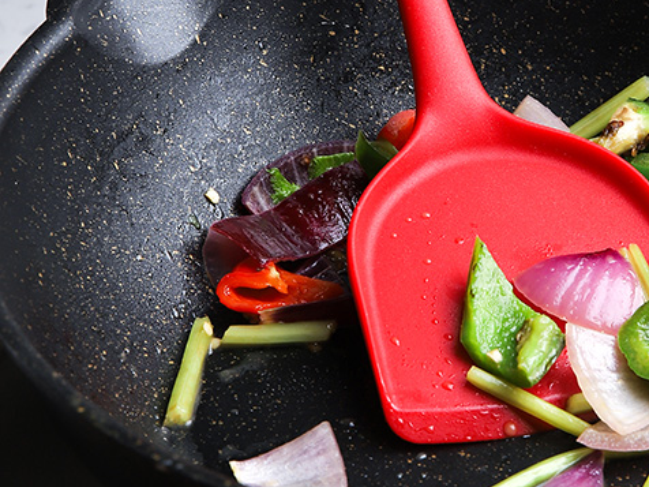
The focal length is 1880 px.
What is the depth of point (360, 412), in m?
0.507
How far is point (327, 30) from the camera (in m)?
0.577
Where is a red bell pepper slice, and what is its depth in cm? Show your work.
Position in the image: (270, 288)
Edge pixels: (216, 288), (344, 291)
Span in pixels = sqrt((344 - 216)^2 + (291 - 288)^2) = 128 px
Physical span ≈ 3.6 cm
Distance from the camera = focal length * physical span / span in pixels = 1880 * 3.6 / 128 = 52.9 cm
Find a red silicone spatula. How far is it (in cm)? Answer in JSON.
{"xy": [456, 154], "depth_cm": 54.5}
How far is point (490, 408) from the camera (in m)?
0.495
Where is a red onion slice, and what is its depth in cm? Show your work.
Position in the image: (288, 224)
Edge pixels: (203, 265), (364, 186)
Span in pixels = sqrt((364 - 203)^2 + (265 - 186)^2) = 179 px
Physical span ≈ 5.1 cm
Distance from the camera = focal length * physical span / span in pixels = 1880 * 5.1 / 179 = 53.6 cm
